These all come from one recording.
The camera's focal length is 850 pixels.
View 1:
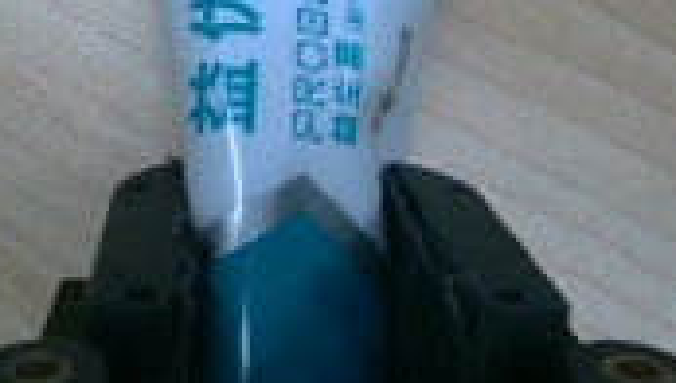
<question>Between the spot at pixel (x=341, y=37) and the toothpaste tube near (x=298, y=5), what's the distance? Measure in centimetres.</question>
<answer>Approximately 0.5cm.</answer>
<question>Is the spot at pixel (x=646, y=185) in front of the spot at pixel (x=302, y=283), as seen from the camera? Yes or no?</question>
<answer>No</answer>
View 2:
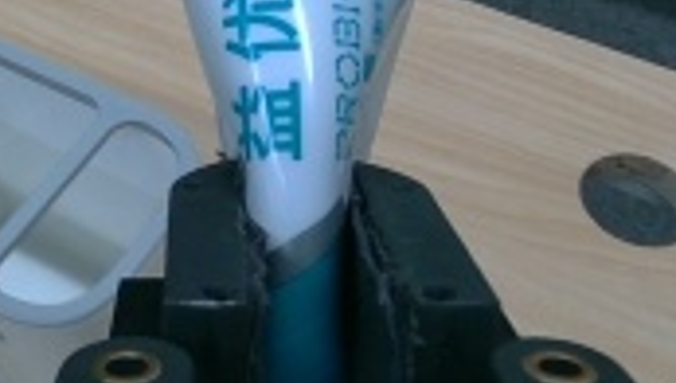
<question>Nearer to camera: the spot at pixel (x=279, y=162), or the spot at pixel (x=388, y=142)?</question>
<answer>Looks like the spot at pixel (x=279, y=162).</answer>
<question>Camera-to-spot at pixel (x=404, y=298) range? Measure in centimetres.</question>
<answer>Estimated at 7.9cm.</answer>
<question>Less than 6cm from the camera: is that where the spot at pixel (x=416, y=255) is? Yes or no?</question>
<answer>No</answer>
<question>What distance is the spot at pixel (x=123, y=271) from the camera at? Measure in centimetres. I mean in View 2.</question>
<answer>Around 22.0cm.</answer>
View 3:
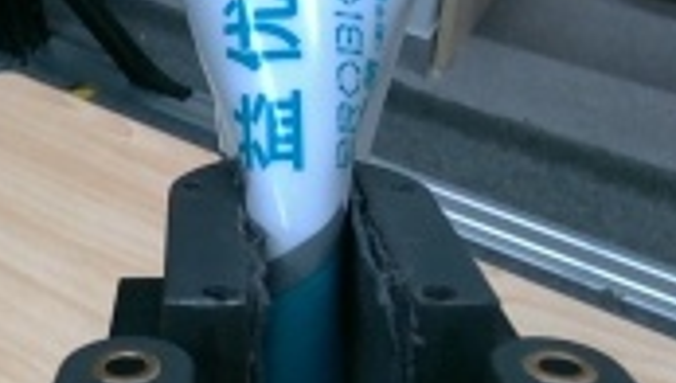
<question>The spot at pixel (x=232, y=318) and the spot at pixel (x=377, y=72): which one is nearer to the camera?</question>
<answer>Closer: the spot at pixel (x=232, y=318)</answer>
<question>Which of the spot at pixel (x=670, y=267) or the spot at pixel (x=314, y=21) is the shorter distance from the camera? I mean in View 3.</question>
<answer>The nearer one is the spot at pixel (x=314, y=21).</answer>
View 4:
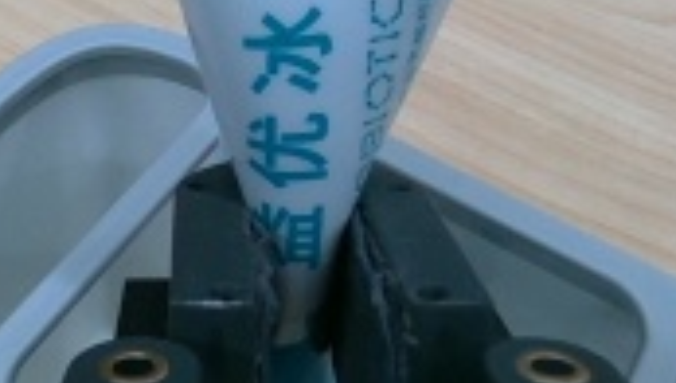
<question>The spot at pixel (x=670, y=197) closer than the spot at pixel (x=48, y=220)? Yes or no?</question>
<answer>No</answer>
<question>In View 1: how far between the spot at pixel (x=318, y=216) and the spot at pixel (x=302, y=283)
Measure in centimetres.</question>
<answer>Looks like 0.7cm.</answer>
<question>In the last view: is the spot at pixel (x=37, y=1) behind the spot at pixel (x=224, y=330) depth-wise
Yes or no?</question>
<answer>Yes</answer>
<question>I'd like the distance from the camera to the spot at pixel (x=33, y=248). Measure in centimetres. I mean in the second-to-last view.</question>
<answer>I'd say 46.2cm.</answer>
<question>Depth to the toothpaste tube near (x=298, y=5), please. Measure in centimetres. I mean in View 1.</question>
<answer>I'd say 8.6cm.</answer>
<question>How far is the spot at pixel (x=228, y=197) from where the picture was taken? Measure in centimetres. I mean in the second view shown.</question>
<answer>9.5cm.</answer>
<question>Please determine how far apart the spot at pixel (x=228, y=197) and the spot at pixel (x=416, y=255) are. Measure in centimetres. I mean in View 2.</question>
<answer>I get 2.3cm.</answer>
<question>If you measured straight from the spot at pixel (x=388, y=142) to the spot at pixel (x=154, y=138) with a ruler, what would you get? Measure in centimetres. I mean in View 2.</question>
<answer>approx 16.9cm</answer>
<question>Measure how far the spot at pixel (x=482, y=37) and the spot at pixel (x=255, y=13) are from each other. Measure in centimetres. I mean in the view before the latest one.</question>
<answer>Straight line: 163.8cm.</answer>
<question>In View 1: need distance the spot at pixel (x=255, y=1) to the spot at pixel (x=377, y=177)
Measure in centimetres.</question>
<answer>2.2cm</answer>
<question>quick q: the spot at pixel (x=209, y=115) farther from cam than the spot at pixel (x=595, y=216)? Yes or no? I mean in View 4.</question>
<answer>No</answer>
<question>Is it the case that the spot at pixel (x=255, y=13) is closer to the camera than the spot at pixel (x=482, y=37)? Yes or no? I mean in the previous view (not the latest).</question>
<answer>Yes</answer>
